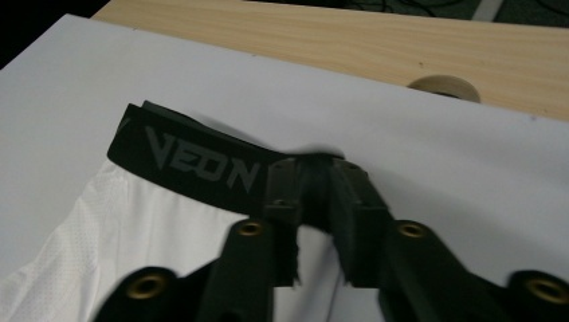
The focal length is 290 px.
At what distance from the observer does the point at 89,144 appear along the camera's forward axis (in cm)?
25.5

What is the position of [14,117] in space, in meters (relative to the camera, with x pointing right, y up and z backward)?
(-0.311, 0.050, -0.334)

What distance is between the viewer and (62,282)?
18.4 cm

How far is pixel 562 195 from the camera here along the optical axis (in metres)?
0.124

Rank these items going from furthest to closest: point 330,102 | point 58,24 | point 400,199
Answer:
point 58,24
point 330,102
point 400,199

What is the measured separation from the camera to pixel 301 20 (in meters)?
0.295

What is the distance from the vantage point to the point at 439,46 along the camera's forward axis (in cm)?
21.9

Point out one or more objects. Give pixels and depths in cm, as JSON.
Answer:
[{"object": "wooden table", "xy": [336, 40], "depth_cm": 26.1}, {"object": "bunched waistband", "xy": [193, 164], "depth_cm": 16.1}]

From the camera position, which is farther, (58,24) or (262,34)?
(58,24)

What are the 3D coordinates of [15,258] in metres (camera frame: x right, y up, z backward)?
(-0.194, -0.070, -0.209)

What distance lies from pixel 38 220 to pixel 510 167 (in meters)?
0.311

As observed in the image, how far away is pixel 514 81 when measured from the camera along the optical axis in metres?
0.183

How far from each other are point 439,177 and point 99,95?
12.46 inches

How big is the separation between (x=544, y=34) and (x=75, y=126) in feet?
1.270

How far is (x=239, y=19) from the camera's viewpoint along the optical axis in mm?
334

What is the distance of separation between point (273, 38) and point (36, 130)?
0.261m

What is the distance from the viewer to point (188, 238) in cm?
16.9

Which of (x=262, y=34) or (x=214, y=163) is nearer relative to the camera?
(x=214, y=163)
